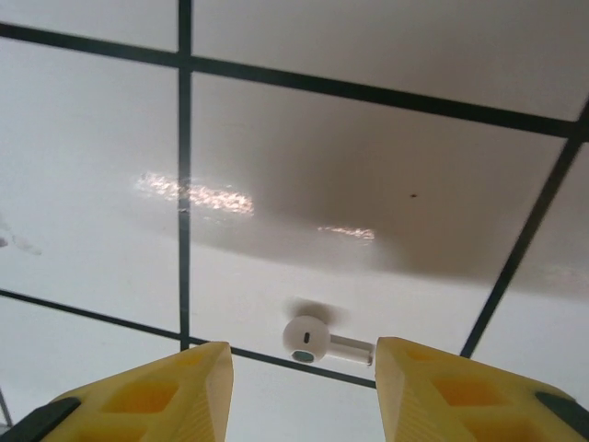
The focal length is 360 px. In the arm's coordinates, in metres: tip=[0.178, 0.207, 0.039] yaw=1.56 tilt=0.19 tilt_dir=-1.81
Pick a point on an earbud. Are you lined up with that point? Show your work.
Earbud: pixel (307, 341)
Spot straight below the gripper: (318, 291)
Gap right in the image ~ -0.003 m
Gap up in the image ~ -0.015 m
Image right, in the arm's axes = (cos(yaw), sin(yaw)) = (cos(1.56), sin(1.56)) = (0.011, 1.000)
Image up, in the arm's axes = (-sin(yaw), cos(yaw)) = (-1.000, 0.011)
Move = gap right * image right + gap up * image up = -0.003 * (0.011, 1.000) + (-0.015) * (-1.000, 0.011) = (0.015, -0.003) m
Target = tip + move = (0.178, 0.207) + (0.015, -0.003) = (0.193, 0.204) m
Distance to move = sqrt(0.015**2 + (-0.003)**2) = 0.015 m
Lined up (within 0.02 m)? 0.015 < 0.02, so yes
